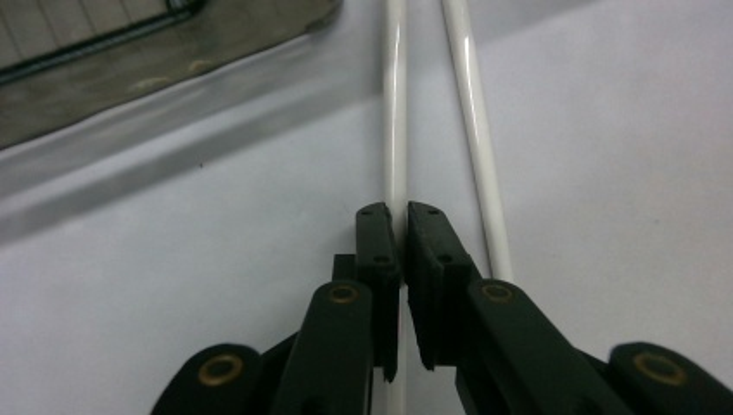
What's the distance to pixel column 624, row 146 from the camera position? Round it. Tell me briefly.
Depth: 12 cm.

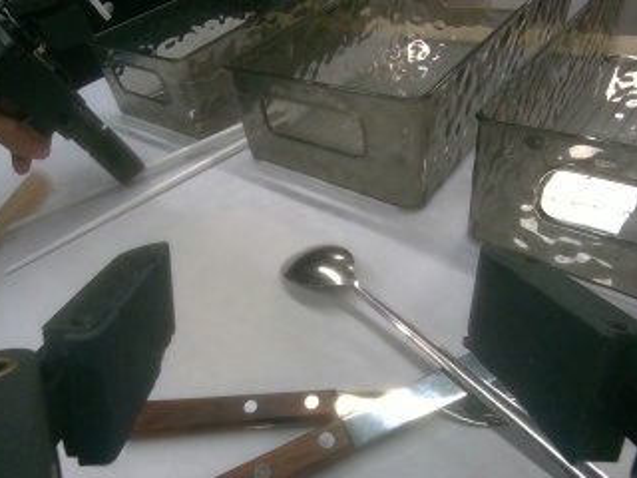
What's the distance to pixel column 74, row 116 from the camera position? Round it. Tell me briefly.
Depth: 27 cm.

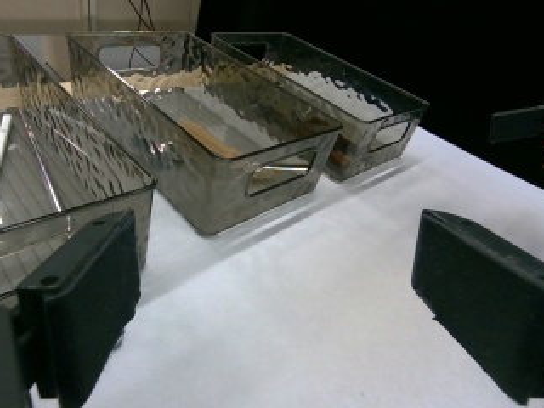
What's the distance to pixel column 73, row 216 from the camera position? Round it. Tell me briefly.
Depth: 18 cm.

